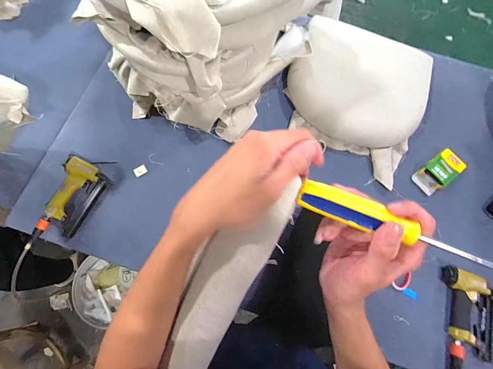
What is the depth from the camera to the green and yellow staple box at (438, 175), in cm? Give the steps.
Opposite edges: (419, 188), (458, 156)
Actual size across the view ≈ 15.4 cm
Size in pixels = sqrt((458 - 419)^2 + (188 - 156)^2) = 50 px
Focal length ≈ 290 px
Distance = focal length * actual size / size in pixels = 290 * 15.4 / 50 = 89.3 cm
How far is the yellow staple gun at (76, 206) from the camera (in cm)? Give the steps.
Opposite edges: (73, 154), (31, 247)
Actual size across the view ≈ 27.7 cm
Size in pixels = sqrt((73 - 31)^2 + (247 - 154)^2) = 102 px
Distance = focal length * actual size / size in pixels = 290 * 27.7 / 102 = 78.8 cm
